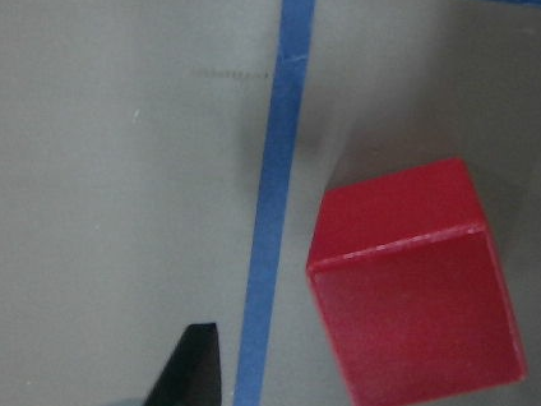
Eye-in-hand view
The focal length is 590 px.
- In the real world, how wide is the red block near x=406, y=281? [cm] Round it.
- 5 cm
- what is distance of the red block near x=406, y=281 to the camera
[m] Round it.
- 0.15 m
